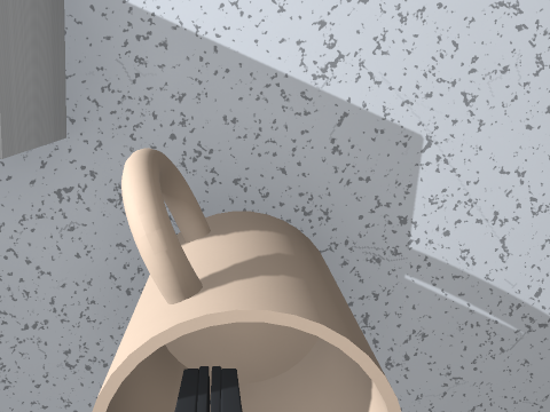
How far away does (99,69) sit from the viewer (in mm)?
188

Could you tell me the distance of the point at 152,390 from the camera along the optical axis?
17.9cm

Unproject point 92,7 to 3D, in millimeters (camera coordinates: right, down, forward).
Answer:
(-66, -71, 183)

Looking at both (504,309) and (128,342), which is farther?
(504,309)

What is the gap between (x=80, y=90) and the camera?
18.9 centimetres

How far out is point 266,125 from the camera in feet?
0.649

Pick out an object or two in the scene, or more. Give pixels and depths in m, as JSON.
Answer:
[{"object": "mug", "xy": [234, 288], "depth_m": 0.127}]

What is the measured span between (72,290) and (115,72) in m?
0.088

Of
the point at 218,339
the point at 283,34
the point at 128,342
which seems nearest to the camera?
the point at 128,342

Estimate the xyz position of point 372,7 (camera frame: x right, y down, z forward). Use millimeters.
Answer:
(35, -72, 191)

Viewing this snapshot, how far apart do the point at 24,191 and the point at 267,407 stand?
12.5 centimetres

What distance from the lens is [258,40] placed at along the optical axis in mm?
191

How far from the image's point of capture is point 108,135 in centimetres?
19.4

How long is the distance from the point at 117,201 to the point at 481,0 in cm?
15.5

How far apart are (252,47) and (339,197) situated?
0.066m

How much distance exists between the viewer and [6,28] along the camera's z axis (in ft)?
0.444

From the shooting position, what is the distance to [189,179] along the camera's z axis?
200 millimetres
